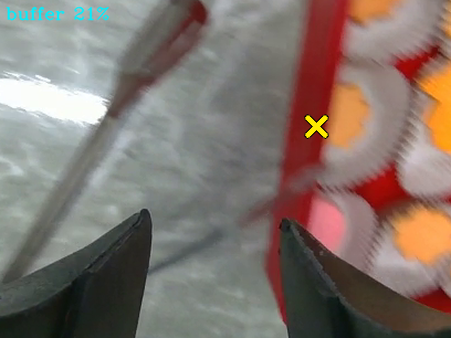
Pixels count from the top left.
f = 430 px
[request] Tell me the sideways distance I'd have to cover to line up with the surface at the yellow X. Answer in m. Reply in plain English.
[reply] Should be 0.049 metres to the right.
